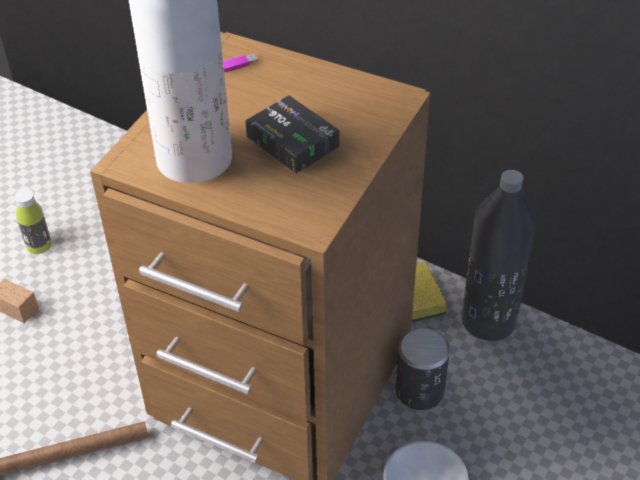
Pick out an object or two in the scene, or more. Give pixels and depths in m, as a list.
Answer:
- bottle (498, 260): 1.517 m
- USB stick (239, 62): 1.335 m

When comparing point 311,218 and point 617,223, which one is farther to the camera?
point 617,223

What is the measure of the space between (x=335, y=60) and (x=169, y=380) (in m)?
0.825

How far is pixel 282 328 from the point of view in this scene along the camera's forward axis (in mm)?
1225

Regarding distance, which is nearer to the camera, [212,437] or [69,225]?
[212,437]

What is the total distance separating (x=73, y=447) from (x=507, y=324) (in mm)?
676

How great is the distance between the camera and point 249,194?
1179mm

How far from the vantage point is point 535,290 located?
83.63 inches

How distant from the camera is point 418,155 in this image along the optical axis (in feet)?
4.407

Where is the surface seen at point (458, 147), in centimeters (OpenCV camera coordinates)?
(26.2, -17.5, 198.7)

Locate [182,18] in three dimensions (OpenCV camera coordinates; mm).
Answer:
(-135, -218, 1034)

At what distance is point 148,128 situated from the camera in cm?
125.9

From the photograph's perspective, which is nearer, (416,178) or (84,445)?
(416,178)

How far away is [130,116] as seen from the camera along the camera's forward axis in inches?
98.95

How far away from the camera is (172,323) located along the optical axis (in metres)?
1.331

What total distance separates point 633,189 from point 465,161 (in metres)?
0.326

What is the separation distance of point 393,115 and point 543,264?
2.918 ft

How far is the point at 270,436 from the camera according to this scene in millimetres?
1414
